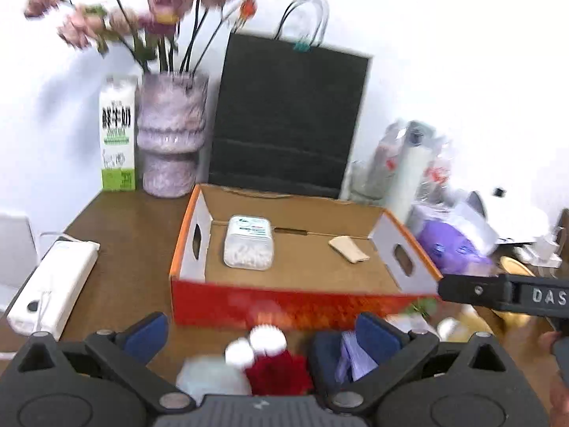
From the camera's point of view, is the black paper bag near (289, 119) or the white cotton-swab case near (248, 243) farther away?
black paper bag

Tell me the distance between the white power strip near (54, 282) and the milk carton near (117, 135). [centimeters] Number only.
32.5

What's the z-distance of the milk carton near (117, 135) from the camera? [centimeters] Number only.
48.6

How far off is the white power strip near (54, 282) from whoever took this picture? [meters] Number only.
0.278

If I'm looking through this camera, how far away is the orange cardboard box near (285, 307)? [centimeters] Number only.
29.1

